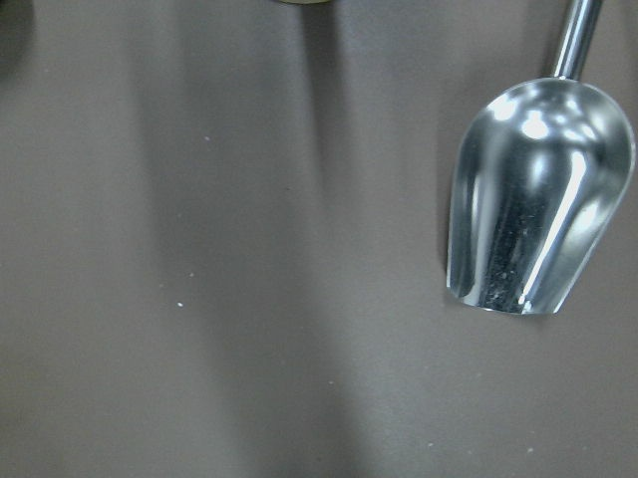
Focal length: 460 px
Input: Depth estimate for the spot at (484,425), please. Report lengths in millimetres. A rough figure will do. Digits only.
Output: 317
Input: how far away is the spot at (456,258) from the camera in this shot
Report lengths in millimetres. A rough figure will do. Digits only.
Output: 301
Input: Estimate the distance from the camera to the spot at (595,161). Report lengths in millimetres. A rough figure will do. Digits only.
Output: 270
Input: Along the viewing direction, how far away is the spot at (464,202), in millimetres? A rough figure will do. Digits only.
Output: 290
